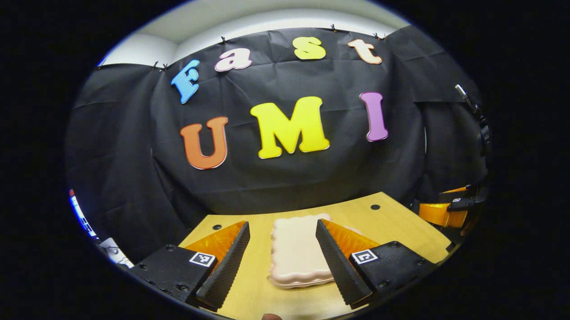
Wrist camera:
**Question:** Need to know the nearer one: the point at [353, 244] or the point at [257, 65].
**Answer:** the point at [353, 244]

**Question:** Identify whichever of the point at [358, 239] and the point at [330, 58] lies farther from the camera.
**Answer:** the point at [330, 58]

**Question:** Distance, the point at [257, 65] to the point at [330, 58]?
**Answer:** ~15.4 inches

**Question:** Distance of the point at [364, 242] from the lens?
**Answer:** ~3.2 inches

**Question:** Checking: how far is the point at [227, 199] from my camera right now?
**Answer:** ~28.2 inches

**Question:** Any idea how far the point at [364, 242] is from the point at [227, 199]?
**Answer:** ~29.9 inches

